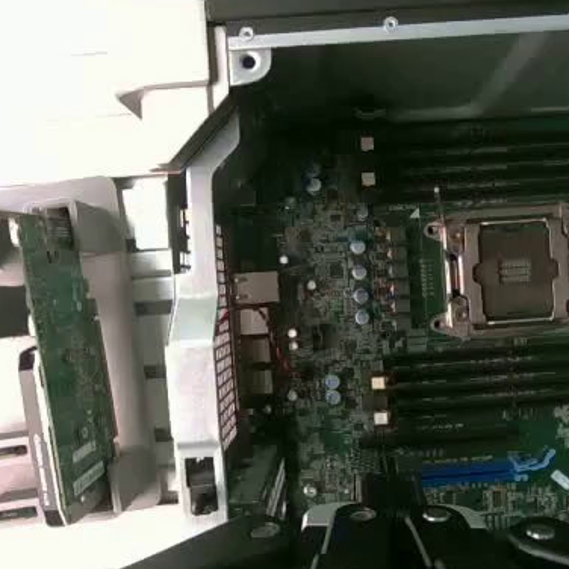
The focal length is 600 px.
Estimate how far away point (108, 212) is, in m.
0.36
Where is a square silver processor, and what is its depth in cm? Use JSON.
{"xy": [516, 276], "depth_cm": 35.0}
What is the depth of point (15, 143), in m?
0.37
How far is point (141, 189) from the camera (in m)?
0.37
